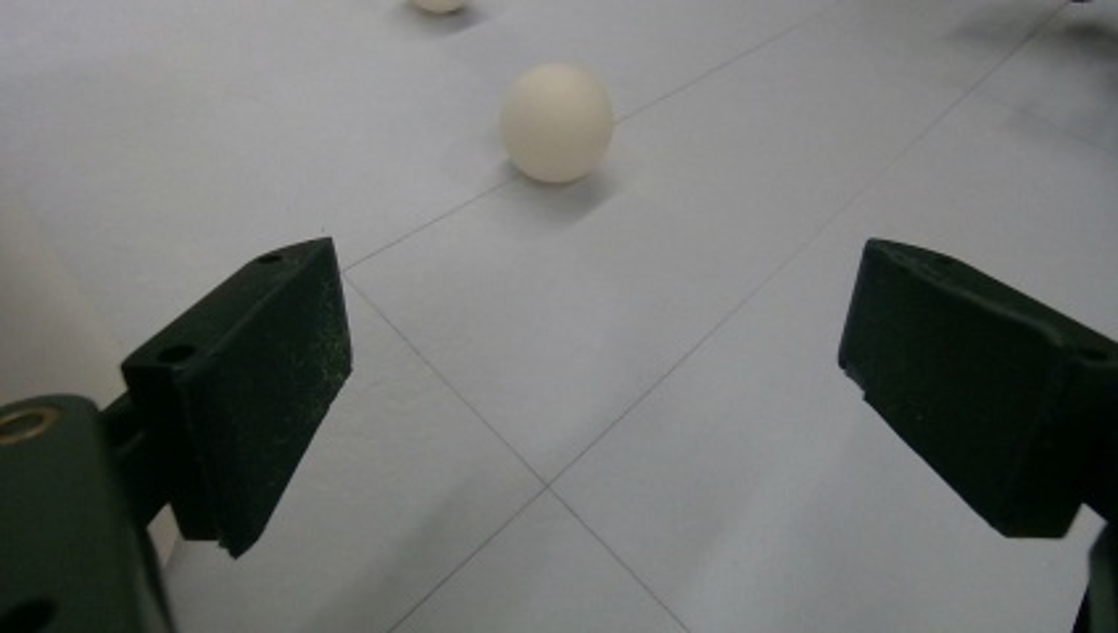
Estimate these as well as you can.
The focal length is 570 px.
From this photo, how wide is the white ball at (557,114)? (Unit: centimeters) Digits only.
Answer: 3.6
